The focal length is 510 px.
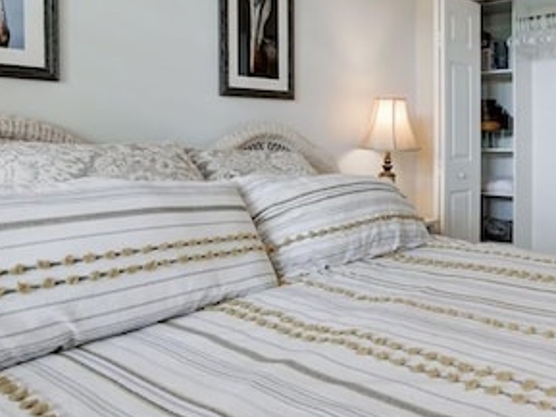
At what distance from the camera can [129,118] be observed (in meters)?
2.13

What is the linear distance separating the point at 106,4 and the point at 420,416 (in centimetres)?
185

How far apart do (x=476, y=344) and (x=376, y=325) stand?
22 centimetres

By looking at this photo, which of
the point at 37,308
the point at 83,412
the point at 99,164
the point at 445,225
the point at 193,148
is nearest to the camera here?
the point at 83,412

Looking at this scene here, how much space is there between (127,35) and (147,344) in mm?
1366

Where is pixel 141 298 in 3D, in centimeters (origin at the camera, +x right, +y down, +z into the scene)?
(-27, 18, 122)

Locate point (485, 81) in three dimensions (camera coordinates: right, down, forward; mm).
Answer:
(1645, -1003, 3749)

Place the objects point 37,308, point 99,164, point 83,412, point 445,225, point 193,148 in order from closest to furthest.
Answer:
point 83,412, point 37,308, point 99,164, point 193,148, point 445,225

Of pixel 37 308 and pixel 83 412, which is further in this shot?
pixel 37 308

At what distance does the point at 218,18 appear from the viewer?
7.57 feet

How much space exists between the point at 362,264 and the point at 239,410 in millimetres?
903

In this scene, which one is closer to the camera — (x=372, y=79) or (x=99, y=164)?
(x=99, y=164)

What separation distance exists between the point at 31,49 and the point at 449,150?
2.13 m

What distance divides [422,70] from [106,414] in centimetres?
294

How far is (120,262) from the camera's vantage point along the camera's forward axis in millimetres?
1232

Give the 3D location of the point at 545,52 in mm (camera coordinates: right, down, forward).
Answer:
(1892, -1101, 3236)

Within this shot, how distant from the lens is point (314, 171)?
99.3 inches

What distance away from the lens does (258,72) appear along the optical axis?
2470 mm

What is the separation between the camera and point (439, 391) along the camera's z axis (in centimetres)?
81

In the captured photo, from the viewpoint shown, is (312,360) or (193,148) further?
(193,148)

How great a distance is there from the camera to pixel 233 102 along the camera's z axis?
2417 mm

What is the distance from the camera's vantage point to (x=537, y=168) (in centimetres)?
344

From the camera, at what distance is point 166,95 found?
7.25 feet
